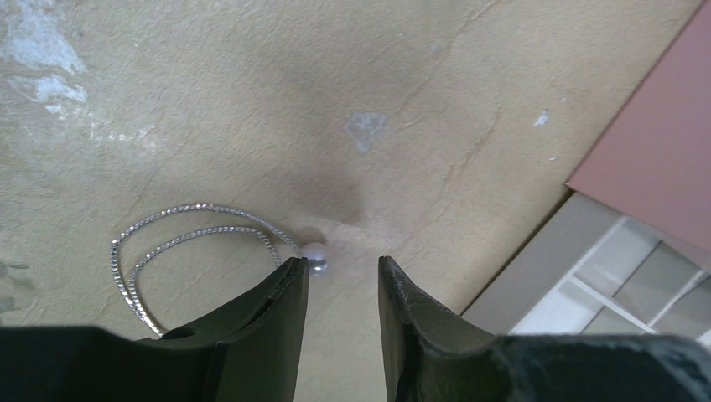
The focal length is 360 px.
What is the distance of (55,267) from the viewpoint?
0.463 feet

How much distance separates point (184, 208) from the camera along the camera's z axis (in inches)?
5.66

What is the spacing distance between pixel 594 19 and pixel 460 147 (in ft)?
0.25

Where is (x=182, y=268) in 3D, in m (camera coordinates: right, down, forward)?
(-0.077, 0.027, 0.154)

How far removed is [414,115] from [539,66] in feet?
0.20

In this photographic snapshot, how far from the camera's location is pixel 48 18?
11.0cm

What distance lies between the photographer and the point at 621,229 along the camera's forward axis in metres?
0.20

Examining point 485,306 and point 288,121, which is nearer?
point 288,121

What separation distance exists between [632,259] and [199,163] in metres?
0.24

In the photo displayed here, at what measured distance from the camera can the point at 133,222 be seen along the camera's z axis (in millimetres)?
141

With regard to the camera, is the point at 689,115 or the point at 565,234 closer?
the point at 689,115

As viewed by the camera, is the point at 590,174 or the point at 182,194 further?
the point at 590,174

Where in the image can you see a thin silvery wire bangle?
[179, 239]

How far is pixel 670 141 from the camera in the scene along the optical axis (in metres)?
0.15

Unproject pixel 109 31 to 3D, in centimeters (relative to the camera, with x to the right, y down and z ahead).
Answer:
(-8.1, -5.6, 11.5)

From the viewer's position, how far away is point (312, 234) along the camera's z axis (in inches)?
6.40

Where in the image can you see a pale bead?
[314,251]

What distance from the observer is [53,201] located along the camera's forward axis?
131 mm

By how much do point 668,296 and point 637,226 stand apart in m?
0.04
